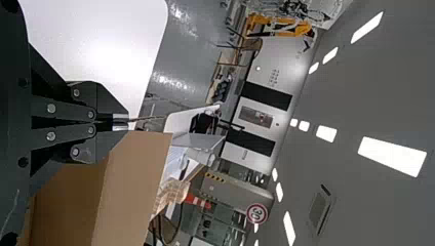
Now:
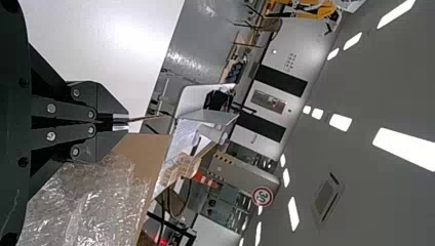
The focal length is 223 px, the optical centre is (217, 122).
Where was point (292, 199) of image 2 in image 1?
[287, 213]
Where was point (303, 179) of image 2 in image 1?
[296, 193]
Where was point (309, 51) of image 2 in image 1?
[290, 67]
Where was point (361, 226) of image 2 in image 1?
[356, 236]
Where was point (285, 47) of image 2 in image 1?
[268, 64]
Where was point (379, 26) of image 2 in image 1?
[352, 40]
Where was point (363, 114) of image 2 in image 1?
[348, 124]
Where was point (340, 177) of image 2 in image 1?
[331, 189]
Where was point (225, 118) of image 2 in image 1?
[211, 141]
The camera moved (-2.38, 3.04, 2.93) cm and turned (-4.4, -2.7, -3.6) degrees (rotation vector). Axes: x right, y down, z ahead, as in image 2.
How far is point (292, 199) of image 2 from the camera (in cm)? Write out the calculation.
Match in image 1: (287, 213)
Lens distortion: small
Without the rotation = (287, 213) rotated by (4.4, 2.7, 3.6) degrees = (291, 199)
Parallax in x = 291 - 292 = -1 px, too small to triangulate
Estimated depth ~ 584.6 cm
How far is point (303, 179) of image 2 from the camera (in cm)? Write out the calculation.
Match in image 1: (296, 193)
Lens distortion: small
Without the rotation = (296, 193) rotated by (4.4, 2.7, 3.6) degrees = (302, 181)
Parallax in y = 181 - 179 = 2 px, too small to triangulate
Estimated depth ~ 576.2 cm
